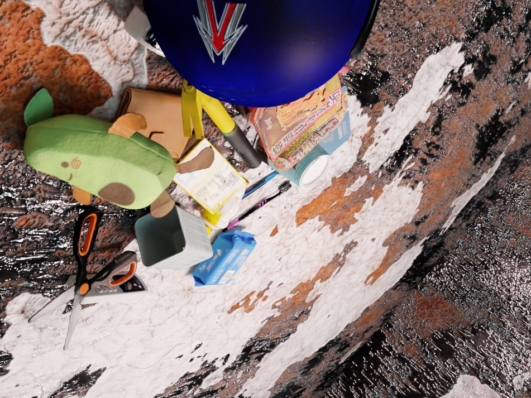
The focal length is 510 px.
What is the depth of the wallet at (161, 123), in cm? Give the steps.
Edge pixels: (125, 89), (196, 140)
True size ≈ 12.8 cm
Size in the image = sqrt((196 - 125)^2 + (140 - 89)^2) = 87 px
Distance from the camera = focal length * true size / size in the image = 510 * 12.8 / 87 = 75.0 cm
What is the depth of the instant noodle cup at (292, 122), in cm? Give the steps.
Edge pixels: (257, 133), (347, 94)
True size ≈ 15.9 cm
Size in the image = sqrt((347 - 257)^2 + (133 - 94)^2) = 98 px
Distance from the camera = focal length * true size / size in the image = 510 * 15.9 / 98 = 82.7 cm
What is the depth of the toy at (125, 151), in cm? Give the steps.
Edge pixels: (23, 112), (211, 164)
True size ≈ 25.6 cm
Size in the image = sqrt((211 - 23)^2 + (164 - 112)^2) = 195 px
Distance from the camera = focal length * true size / size in the image = 510 * 25.6 / 195 = 67.0 cm
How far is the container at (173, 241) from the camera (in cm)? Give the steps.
Edge pixels: (136, 237), (209, 237)
True size ≈ 12.9 cm
Size in the image = 209 - 136 = 73 px
Distance from the camera = focal length * true size / size in the image = 510 * 12.9 / 73 = 90.1 cm
